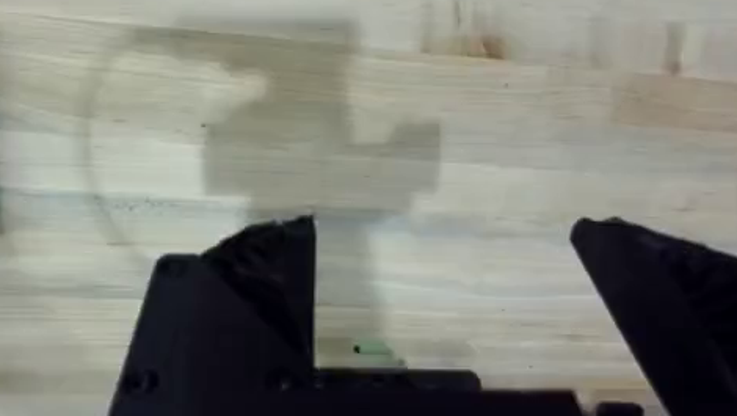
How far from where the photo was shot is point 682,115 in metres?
0.544

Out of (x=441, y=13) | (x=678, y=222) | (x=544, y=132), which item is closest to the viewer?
(x=441, y=13)

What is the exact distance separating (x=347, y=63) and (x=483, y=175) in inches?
6.18

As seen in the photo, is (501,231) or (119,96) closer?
(119,96)

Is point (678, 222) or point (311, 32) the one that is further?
point (678, 222)

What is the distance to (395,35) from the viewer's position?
477 millimetres

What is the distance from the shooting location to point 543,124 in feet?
1.705

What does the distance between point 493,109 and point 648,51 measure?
0.148 meters

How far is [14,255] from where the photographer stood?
1.488 feet

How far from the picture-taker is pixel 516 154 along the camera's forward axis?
0.521m

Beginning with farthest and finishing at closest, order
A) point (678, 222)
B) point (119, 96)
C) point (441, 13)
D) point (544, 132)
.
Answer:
point (678, 222) > point (544, 132) > point (441, 13) > point (119, 96)

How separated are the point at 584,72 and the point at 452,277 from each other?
21.4 cm

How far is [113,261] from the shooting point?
0.471 m

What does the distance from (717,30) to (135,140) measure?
516 millimetres

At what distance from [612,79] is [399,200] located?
216 mm

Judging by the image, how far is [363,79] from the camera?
48.0cm

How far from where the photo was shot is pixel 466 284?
539 millimetres

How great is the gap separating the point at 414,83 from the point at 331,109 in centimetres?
7.4

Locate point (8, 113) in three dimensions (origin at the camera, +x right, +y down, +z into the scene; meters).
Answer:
(-0.287, -0.075, 0.430)

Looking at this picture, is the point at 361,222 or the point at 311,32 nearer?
the point at 311,32

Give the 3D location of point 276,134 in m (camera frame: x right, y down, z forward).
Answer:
(-0.078, -0.062, 0.475)

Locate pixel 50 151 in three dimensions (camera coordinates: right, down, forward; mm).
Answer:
(-258, -46, 442)

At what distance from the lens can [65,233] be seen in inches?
18.03
